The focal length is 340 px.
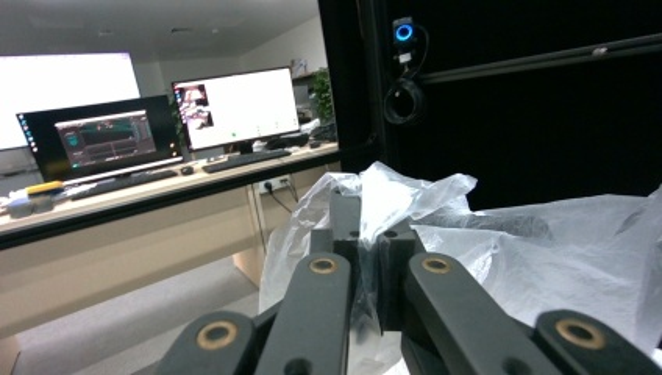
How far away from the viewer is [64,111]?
1.51m

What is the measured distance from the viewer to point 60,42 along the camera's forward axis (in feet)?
13.94

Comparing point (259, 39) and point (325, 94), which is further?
point (259, 39)

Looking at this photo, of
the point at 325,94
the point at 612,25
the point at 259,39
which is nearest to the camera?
the point at 612,25

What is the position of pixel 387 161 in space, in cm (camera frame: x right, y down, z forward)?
(24.6, -11.2, 145.7)

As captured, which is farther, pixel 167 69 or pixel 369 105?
pixel 167 69

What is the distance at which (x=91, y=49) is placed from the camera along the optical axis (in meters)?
4.61

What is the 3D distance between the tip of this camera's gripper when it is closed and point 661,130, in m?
1.07

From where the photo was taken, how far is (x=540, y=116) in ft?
3.32

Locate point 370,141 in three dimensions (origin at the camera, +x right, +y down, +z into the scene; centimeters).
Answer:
(17.5, -20.3, 148.2)

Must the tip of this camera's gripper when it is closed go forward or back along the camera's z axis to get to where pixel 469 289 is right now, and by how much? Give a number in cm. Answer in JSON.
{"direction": "back", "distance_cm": 4.9}

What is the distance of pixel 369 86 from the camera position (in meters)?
1.42

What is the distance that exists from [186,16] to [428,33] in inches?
164.10

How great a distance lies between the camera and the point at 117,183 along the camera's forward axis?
1.59 metres

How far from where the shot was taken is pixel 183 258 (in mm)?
1554

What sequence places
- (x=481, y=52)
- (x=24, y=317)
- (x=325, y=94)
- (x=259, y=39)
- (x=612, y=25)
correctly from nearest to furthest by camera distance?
(x=612, y=25)
(x=481, y=52)
(x=24, y=317)
(x=325, y=94)
(x=259, y=39)

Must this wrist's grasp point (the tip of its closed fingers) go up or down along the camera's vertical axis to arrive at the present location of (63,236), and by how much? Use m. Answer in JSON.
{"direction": "down", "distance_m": 0.177}

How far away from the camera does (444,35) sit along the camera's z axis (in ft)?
3.88

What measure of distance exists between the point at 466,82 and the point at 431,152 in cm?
29.8

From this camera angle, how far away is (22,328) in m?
1.25

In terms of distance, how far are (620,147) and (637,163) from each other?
2.13 inches

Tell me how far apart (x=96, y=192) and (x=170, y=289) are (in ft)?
3.01

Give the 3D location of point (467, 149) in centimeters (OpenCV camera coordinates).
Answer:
(49.7, -14.0, 122.8)

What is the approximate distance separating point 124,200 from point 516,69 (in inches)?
48.14

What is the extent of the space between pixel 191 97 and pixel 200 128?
161 mm

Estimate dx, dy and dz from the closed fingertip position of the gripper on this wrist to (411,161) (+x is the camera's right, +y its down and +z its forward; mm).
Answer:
(334, -119, 1330)

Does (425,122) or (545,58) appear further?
(425,122)
